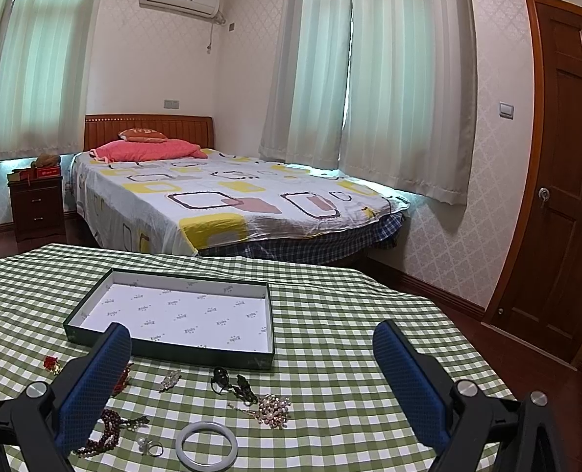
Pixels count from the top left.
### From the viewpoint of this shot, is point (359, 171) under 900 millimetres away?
nope

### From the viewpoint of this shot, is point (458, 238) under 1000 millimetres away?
nope

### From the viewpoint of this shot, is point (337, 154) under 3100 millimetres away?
yep

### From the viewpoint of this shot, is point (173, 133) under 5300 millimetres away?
yep

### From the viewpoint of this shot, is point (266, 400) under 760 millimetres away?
yep

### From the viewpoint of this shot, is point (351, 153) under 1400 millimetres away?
nope

